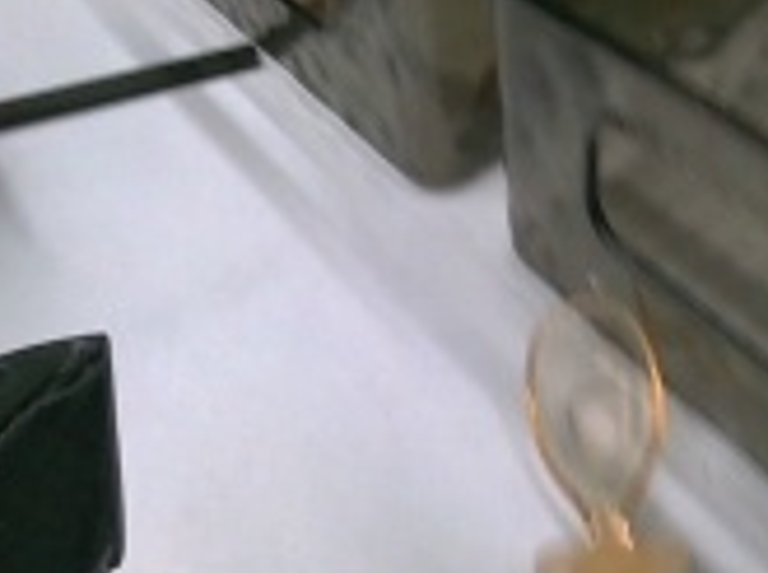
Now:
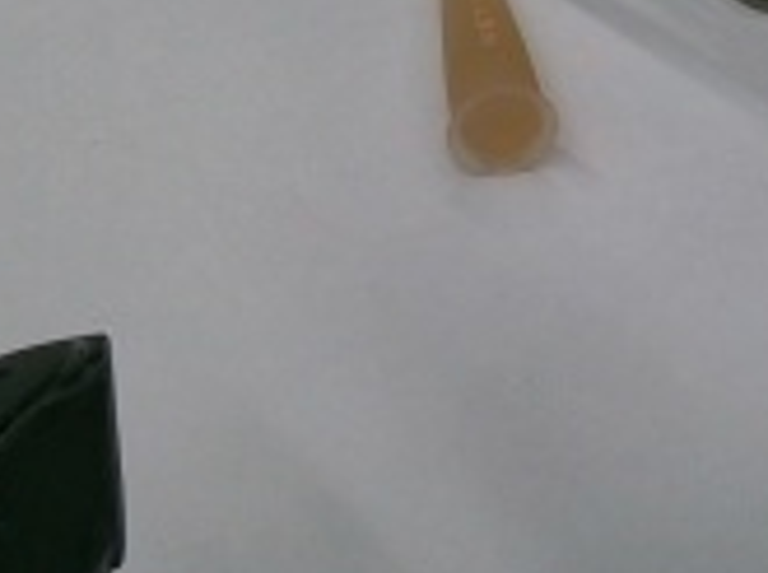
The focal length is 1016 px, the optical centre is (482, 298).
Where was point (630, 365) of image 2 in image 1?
out of view
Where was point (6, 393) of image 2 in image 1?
on the gripper
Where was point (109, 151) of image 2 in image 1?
out of view
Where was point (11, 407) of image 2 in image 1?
on the gripper
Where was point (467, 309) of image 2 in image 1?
out of view
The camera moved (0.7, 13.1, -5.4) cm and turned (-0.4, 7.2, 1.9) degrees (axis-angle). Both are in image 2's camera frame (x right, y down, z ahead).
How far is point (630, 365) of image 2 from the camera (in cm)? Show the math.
In image 1: out of view, so can't triangulate
Depth ~ 16.5 cm
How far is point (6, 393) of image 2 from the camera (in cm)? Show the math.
In image 1: it moves with the camera, so can't triangulate
Depth ~ 7.5 cm
